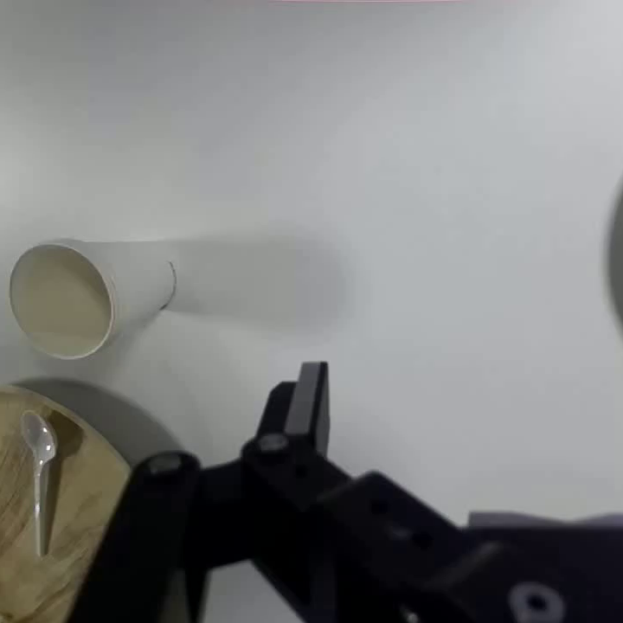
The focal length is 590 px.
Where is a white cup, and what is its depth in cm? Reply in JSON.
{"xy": [92, 288], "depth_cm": 39.9}
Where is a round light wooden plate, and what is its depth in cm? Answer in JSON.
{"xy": [16, 585], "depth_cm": 57.4}
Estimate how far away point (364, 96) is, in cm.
40.9
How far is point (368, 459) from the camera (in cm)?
47.3
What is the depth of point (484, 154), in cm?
40.1
